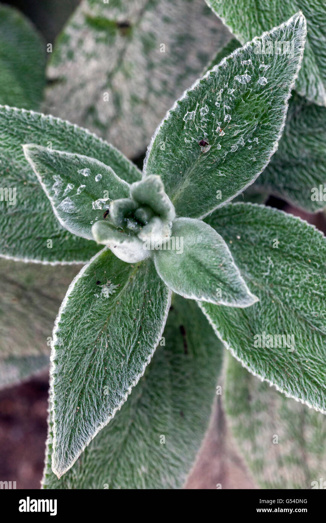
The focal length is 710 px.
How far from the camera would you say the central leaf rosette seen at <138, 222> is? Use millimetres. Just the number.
169
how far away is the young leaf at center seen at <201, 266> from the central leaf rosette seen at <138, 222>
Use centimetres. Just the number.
1.9
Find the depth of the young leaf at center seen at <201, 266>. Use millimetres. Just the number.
164
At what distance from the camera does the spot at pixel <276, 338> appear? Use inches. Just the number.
7.6
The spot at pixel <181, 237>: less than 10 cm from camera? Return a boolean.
false
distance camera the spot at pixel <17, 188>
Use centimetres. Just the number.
20.3
